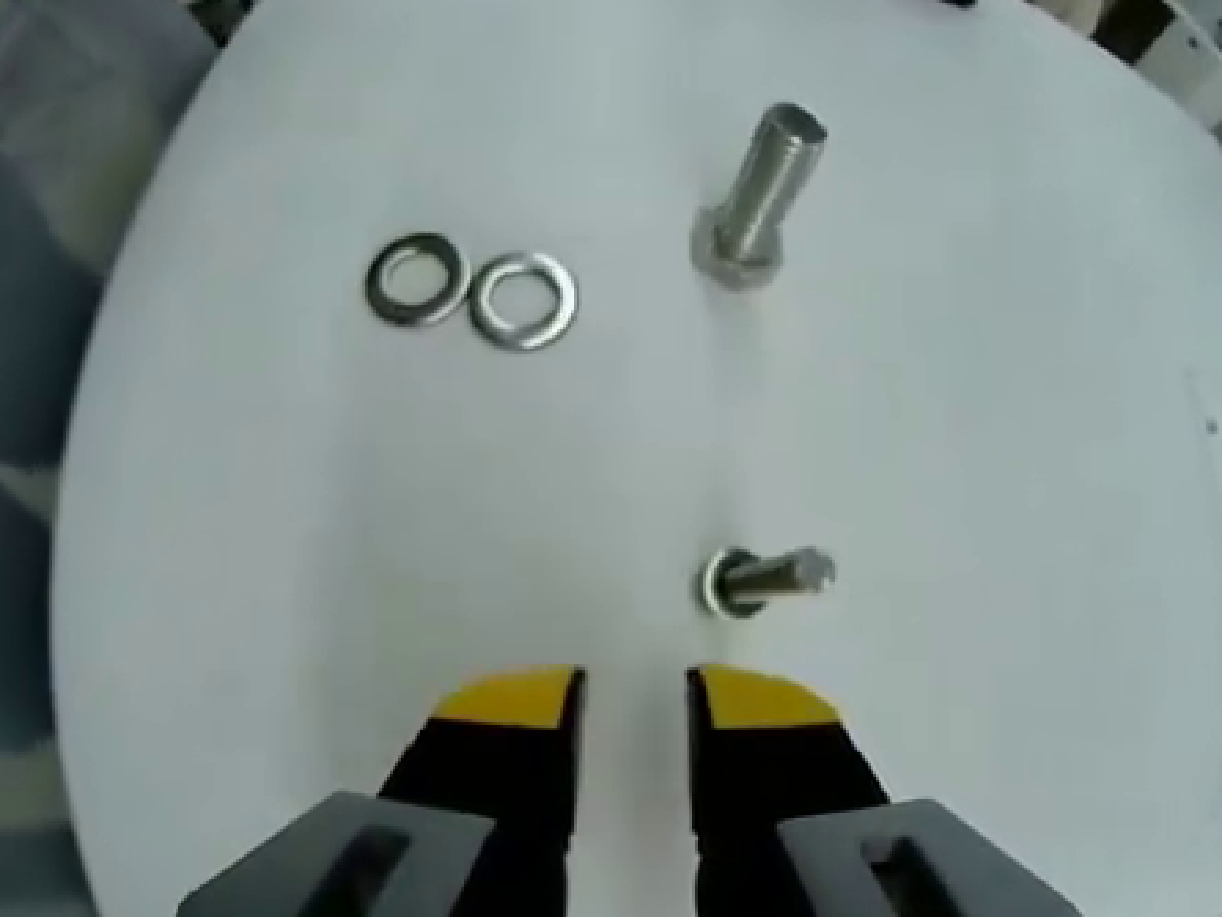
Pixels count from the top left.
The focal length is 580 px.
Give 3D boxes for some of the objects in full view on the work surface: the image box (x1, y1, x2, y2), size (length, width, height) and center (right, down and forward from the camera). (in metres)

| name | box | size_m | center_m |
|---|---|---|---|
| silver metal bolt | [698, 546, 838, 618] | [0.018, 0.015, 0.060] | [0.036, 0.030, 0.134] |
| silver metal bolt | [692, 102, 827, 291] | [0.035, 0.021, 0.065] | [0.042, -0.078, 0.161] |

